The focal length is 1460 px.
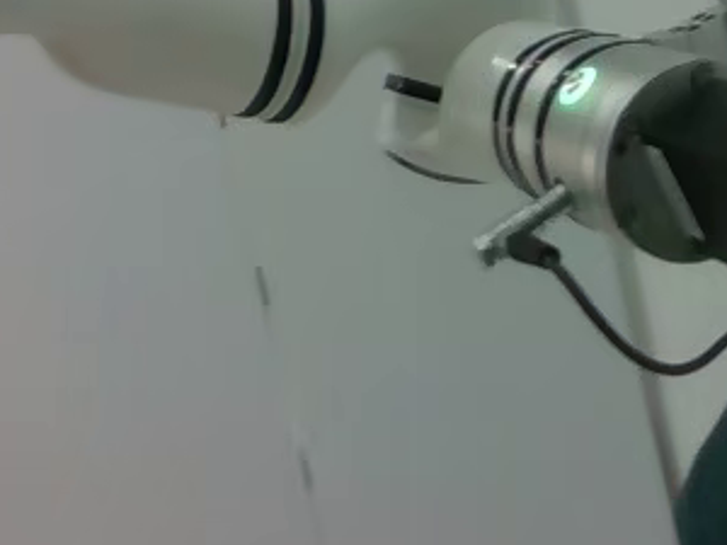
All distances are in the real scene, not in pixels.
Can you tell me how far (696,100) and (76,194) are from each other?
1.11 metres

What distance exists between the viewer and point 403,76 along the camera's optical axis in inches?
20.44

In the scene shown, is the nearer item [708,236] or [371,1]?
[708,236]

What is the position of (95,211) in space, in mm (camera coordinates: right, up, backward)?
(-250, 58, -1424)

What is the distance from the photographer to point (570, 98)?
16.44 inches

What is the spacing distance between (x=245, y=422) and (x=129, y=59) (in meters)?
0.97

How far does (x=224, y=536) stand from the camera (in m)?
1.41

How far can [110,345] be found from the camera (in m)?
1.42

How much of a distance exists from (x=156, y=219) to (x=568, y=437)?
1.456ft

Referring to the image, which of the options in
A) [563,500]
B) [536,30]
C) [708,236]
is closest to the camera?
[708,236]

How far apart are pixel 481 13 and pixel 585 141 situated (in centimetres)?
11.4

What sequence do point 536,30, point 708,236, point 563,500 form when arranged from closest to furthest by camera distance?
point 708,236 < point 536,30 < point 563,500

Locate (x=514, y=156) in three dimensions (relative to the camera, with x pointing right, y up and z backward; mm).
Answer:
(46, 36, -447)

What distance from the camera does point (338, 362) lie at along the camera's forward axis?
1.41m

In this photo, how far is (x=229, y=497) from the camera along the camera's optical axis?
1411 mm

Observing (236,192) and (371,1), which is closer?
(371,1)

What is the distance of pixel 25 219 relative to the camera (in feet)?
4.67

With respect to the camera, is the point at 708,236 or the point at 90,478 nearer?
the point at 708,236

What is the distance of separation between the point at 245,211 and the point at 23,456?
302mm

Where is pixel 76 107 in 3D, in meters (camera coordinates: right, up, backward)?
(-0.269, 0.156, -1.429)

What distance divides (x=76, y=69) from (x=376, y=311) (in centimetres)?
95.0

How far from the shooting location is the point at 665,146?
377mm

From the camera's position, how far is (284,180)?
1.42 m
